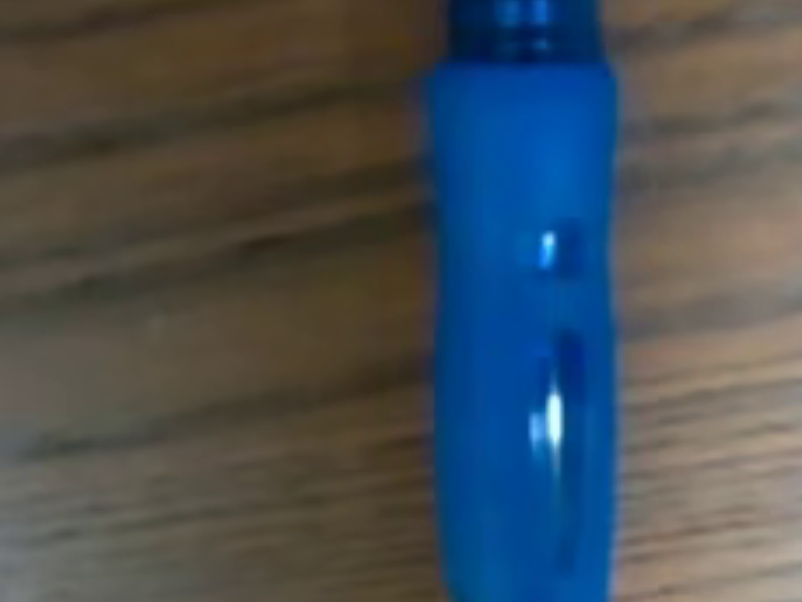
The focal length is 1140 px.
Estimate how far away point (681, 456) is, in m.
0.083
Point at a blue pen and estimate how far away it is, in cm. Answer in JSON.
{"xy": [520, 82], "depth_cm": 6.8}
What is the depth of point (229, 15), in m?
0.072
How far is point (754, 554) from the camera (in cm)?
8.6
